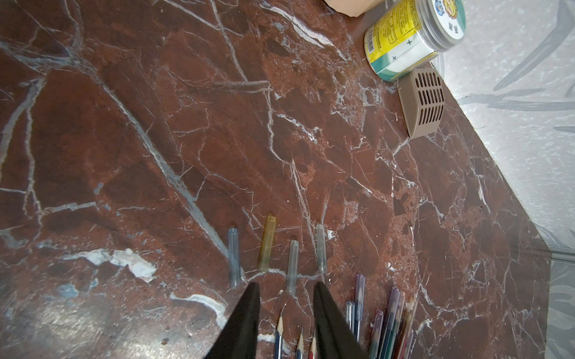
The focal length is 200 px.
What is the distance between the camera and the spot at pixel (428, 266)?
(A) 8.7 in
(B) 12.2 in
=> (B) 12.2 in
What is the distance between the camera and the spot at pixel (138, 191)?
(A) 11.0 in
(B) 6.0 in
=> (B) 6.0 in
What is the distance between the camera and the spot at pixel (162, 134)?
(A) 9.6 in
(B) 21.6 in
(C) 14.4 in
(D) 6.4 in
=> (D) 6.4 in
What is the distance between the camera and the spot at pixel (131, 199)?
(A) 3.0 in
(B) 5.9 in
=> (B) 5.9 in
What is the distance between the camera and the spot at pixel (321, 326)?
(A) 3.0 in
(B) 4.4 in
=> (A) 3.0 in
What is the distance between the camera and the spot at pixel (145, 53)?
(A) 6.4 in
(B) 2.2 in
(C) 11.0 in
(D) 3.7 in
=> (A) 6.4 in
